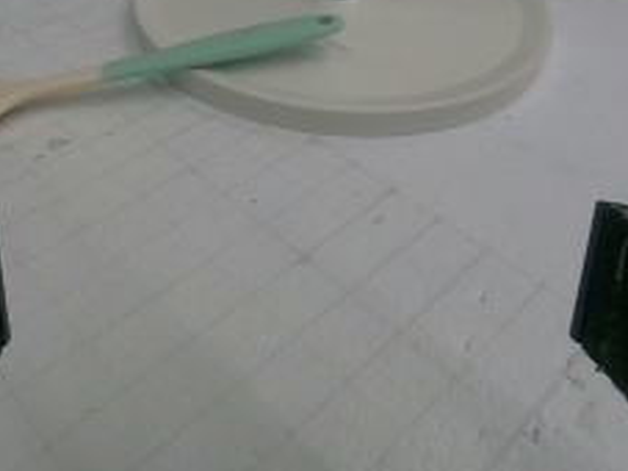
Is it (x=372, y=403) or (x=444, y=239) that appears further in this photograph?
(x=444, y=239)

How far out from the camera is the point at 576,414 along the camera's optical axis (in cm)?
17.3

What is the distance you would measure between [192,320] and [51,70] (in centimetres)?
15.3

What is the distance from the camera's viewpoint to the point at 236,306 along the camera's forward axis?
0.602ft

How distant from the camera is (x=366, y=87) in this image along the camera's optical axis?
0.248 meters

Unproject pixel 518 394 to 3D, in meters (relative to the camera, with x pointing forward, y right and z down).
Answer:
(0.175, 0.054, 0.043)

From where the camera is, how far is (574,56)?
299 mm

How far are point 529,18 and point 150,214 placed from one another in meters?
0.206

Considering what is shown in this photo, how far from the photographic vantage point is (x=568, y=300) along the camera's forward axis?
0.651 feet

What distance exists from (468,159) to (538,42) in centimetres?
8.1

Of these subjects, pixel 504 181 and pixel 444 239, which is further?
pixel 504 181

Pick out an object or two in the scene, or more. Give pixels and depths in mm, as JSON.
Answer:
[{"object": "spatula", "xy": [95, 78], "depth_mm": 234}]

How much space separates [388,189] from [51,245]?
0.121 meters

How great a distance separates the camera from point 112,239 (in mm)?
195

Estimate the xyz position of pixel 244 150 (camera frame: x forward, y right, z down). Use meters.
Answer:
(0.232, -0.028, -0.033)

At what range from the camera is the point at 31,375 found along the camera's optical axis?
0.160m

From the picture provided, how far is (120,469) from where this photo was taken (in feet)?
0.483

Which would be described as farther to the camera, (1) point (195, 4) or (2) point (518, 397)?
(1) point (195, 4)
